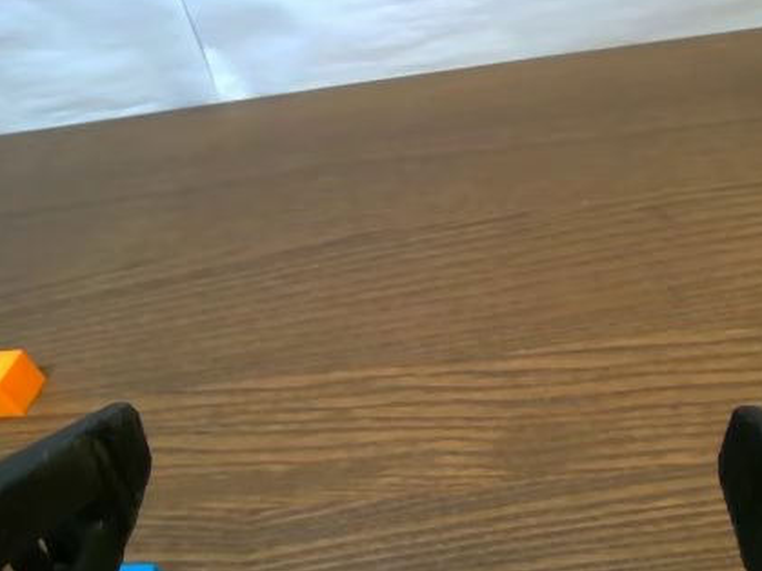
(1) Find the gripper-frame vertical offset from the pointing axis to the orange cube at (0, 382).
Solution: down: 0.138 m
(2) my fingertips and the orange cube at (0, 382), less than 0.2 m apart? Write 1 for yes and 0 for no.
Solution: 0
